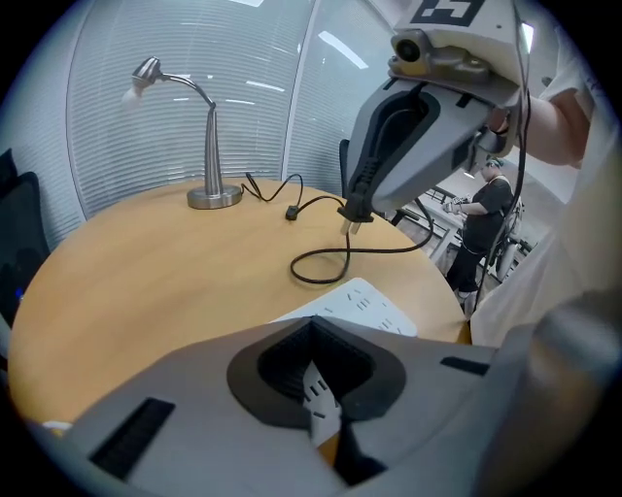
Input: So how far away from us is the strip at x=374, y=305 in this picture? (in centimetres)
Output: 13.5 centimetres from the camera.
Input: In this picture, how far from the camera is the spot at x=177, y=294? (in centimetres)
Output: It's about 12.6 centimetres away.
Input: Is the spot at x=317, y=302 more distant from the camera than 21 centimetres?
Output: No.
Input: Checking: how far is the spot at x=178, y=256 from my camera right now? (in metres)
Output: About 0.171 metres from the camera.
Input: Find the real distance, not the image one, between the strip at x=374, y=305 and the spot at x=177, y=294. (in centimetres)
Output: Around 21.4 centimetres, point to point.
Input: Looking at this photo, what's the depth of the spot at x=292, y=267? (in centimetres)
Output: Close to 19.3 centimetres.
